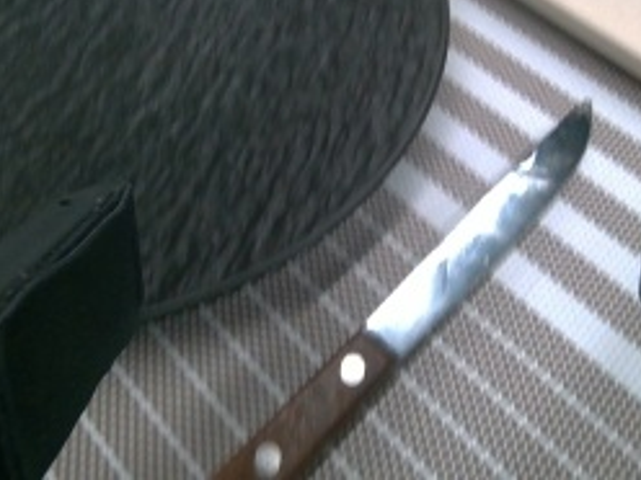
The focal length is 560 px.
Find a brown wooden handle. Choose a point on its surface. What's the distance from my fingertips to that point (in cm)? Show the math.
Where the fingertips would meet: at (379, 207), depth: about 11.4 cm
Brown wooden handle: at (280, 452), depth: about 13.3 cm
Forward = object depth - fingertip depth = 13.3 - 11.4 = 1.9 cm
Right of the fingertips: about -2.2 cm
Down from the fingertips: about 6.0 cm
Straight-line distance = sqrt(forward^2 + right^2 + down^2) = sqrt(1.9^2 + (-2.2)^2 + 6.0^2) = 6.7 cm
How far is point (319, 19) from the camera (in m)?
0.188
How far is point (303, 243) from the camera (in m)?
0.136
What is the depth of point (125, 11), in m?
0.196
